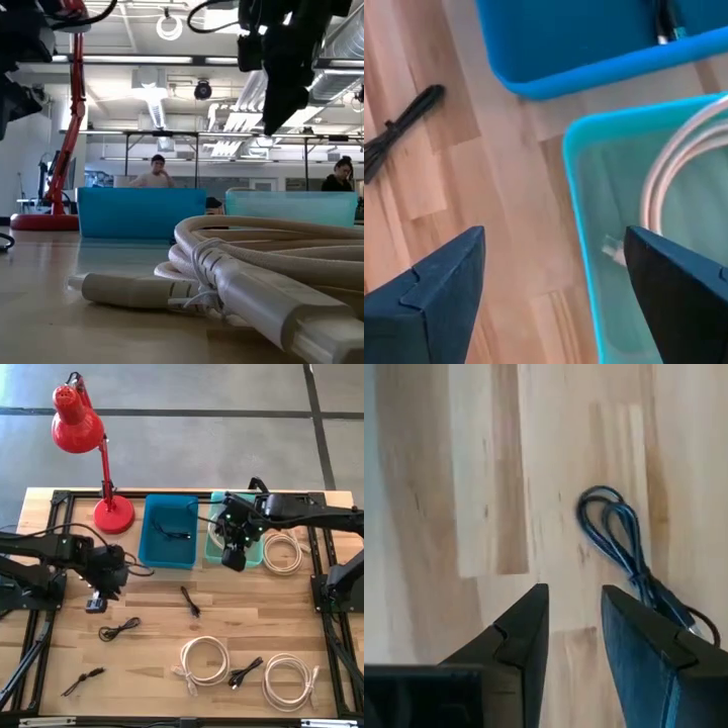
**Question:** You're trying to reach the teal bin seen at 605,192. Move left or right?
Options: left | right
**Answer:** right

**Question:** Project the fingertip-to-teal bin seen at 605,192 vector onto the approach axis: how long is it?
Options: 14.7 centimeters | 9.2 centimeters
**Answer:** 14.7 centimeters

